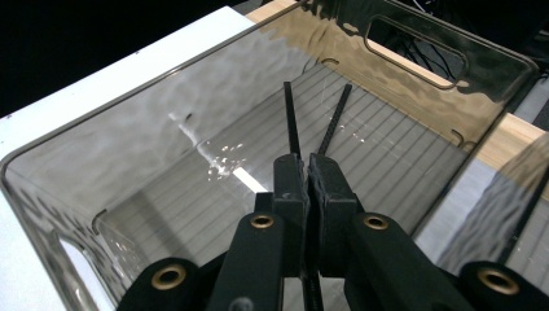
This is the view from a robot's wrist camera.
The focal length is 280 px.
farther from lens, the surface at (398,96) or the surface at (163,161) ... The surface at (398,96).
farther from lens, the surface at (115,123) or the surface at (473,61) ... The surface at (473,61).
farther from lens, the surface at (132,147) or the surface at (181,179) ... The surface at (181,179).
